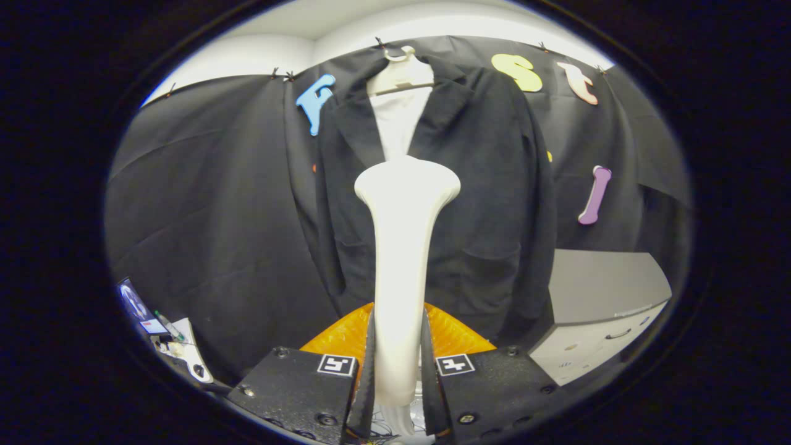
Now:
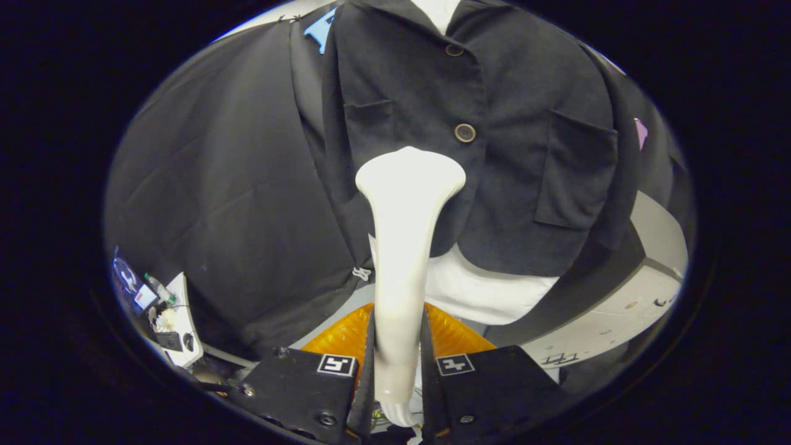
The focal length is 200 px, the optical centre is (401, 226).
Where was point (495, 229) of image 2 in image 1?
hidden
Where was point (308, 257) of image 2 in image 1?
[302, 323]
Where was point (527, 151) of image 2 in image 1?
[452, 279]
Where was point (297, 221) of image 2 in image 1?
[293, 294]
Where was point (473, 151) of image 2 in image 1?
hidden
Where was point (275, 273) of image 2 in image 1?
[273, 334]
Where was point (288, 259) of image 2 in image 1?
[285, 324]
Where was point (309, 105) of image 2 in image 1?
[303, 192]
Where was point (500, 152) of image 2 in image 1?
[435, 280]
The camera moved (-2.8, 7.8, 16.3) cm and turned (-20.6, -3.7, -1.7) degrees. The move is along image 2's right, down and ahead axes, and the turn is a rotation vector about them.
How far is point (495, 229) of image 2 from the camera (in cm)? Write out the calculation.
Same point in image 1: hidden, so can't triangulate
Estimated depth ≈ 23.3 cm
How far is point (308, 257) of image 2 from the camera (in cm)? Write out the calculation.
Same point in image 1: (302, 323)
Lens distortion: too large to triangulate
Estimated depth ≈ 101.8 cm
